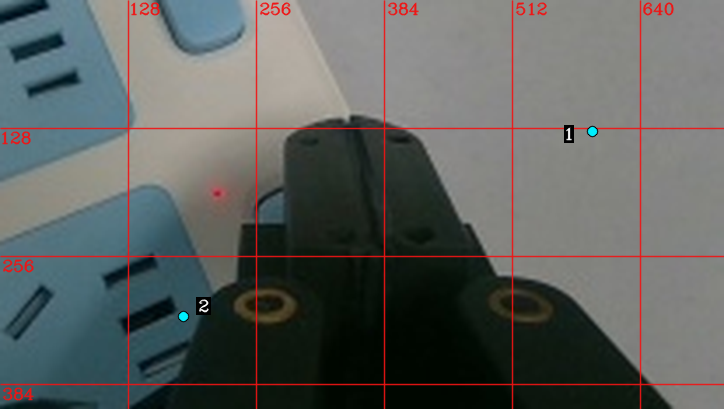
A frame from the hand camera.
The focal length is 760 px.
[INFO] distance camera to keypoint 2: 107 mm
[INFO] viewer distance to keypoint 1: 168 mm
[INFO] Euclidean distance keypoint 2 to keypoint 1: 101 mm
